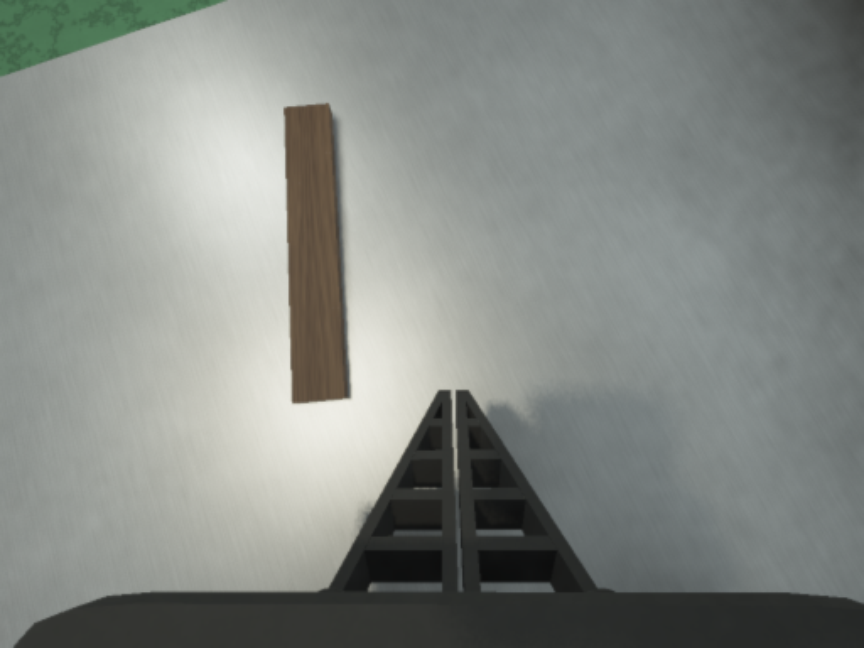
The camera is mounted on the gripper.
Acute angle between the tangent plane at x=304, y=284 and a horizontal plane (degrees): 0
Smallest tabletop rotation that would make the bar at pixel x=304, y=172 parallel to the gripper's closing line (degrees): 85
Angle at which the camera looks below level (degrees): 78
